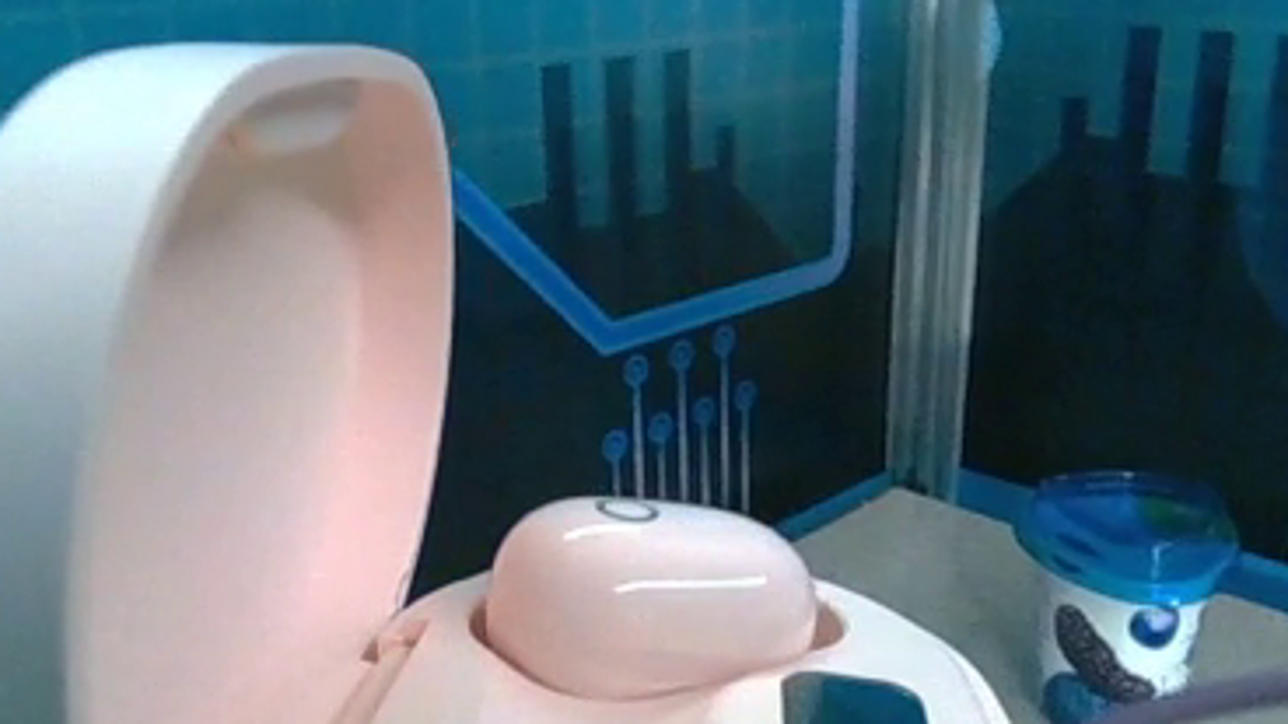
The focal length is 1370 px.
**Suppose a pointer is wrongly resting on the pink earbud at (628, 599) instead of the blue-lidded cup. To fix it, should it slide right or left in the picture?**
Right

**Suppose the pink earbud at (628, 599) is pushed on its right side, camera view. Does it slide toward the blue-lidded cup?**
No

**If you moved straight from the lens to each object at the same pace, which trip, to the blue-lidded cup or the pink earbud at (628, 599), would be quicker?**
The pink earbud

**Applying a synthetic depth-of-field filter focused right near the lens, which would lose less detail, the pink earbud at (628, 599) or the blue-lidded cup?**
The pink earbud

